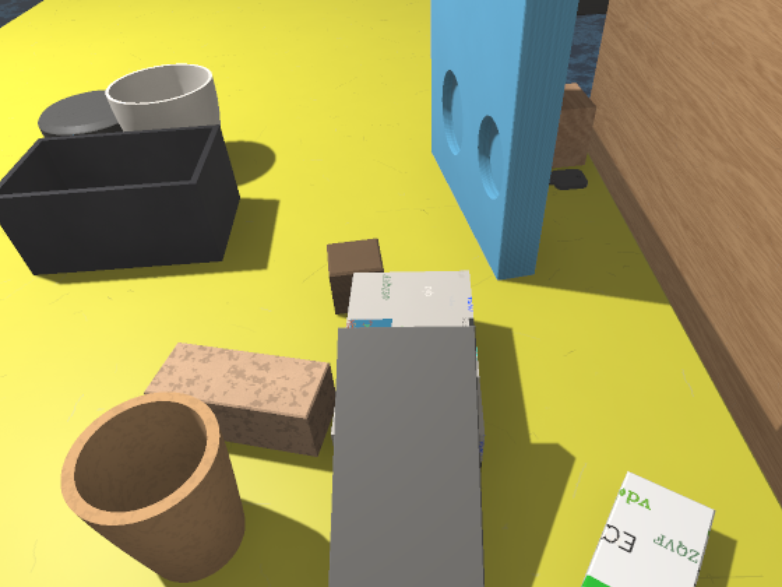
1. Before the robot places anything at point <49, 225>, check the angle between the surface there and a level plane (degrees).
90°
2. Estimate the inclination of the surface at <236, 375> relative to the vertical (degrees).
90°
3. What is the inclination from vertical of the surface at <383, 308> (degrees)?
90°
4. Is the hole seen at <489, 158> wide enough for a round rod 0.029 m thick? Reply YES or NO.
YES
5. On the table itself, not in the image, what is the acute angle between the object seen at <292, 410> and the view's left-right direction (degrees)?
13°
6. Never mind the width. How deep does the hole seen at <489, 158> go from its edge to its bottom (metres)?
0.007 m
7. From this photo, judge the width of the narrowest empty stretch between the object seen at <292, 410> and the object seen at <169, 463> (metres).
0.021 m
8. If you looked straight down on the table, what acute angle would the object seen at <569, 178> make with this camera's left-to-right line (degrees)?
4°
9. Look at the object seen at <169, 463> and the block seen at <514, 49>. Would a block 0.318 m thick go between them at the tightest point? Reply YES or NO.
NO
